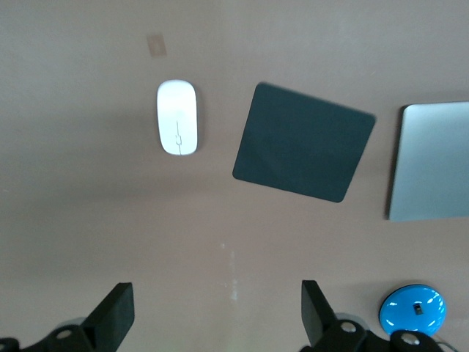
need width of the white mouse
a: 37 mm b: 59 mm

b

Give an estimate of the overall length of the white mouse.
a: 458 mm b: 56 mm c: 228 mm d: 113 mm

d

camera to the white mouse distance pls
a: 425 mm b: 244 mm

a

